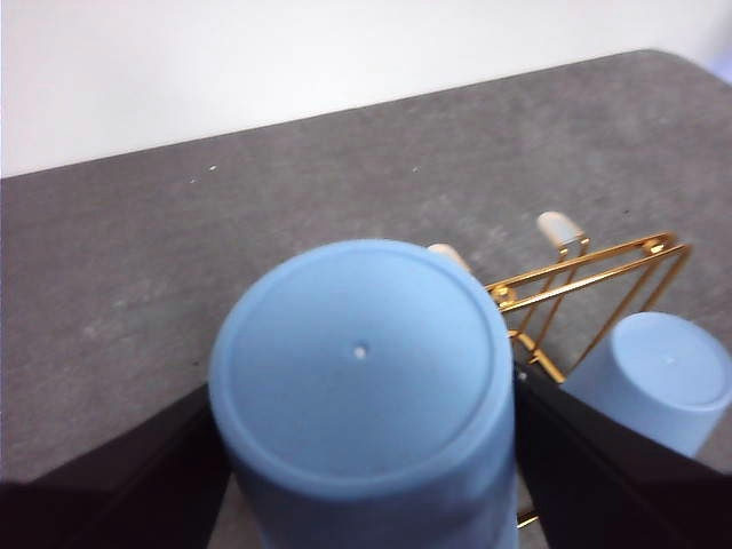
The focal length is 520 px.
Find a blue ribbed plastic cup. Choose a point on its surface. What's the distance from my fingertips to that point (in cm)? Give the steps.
Where the fingertips would meet: pixel (374, 380), depth ≈ 13.3 cm
Blue ribbed plastic cup: pixel (361, 397), depth ≈ 8.8 cm
Forward = object depth - fingertip depth = 8.8 - 13.3 = -4.5 cm
Right of the fingertips ≈ -0.2 cm
Down from the fingertips ≈ -0.6 cm
Total distance = √(forward² + right² + down²) = √((-4.5)² + (-0.2)² + (-0.6)²) = 4.5 cm
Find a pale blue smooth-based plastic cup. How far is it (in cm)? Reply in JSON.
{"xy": [657, 376], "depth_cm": 24.0}
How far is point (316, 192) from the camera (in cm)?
54.1
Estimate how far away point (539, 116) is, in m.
0.679
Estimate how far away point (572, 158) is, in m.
0.619
